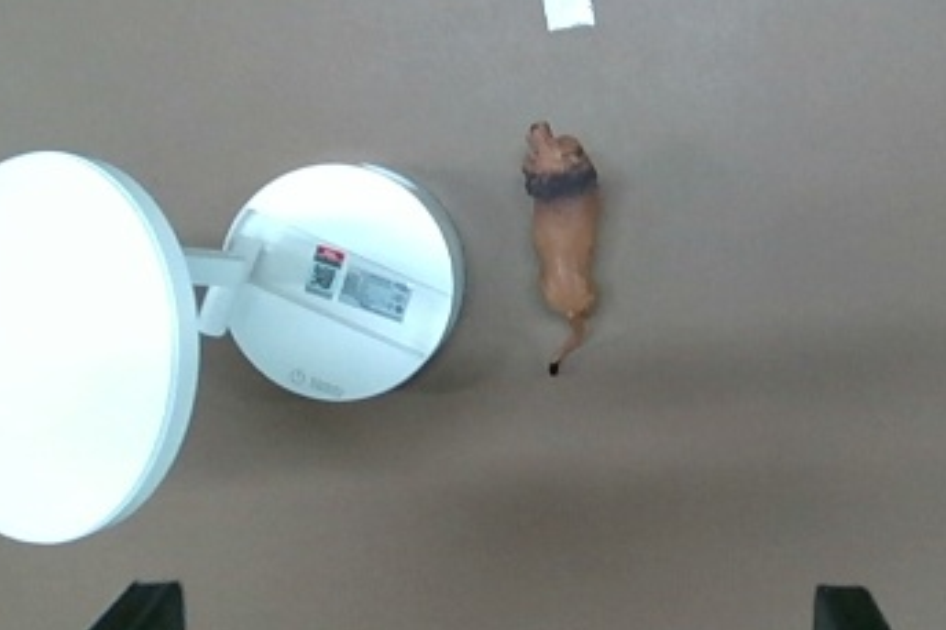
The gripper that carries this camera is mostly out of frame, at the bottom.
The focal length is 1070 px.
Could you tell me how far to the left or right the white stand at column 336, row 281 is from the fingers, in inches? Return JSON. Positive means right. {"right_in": -4.2}
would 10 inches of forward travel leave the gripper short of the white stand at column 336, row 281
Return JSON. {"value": true}
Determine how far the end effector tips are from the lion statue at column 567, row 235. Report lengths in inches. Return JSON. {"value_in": 13.0}
